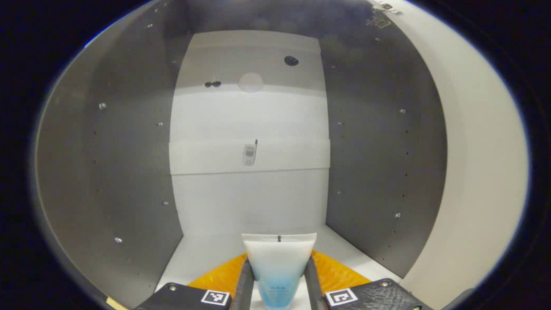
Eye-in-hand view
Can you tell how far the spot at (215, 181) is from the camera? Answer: approximately 13.2in
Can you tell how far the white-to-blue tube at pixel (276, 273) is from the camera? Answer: approximately 3.8in
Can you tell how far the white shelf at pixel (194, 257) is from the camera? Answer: approximately 9.3in
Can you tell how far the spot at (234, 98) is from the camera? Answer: approximately 13.9in
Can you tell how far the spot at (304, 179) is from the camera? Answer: approximately 14.8in
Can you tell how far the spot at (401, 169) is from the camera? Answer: approximately 7.4in
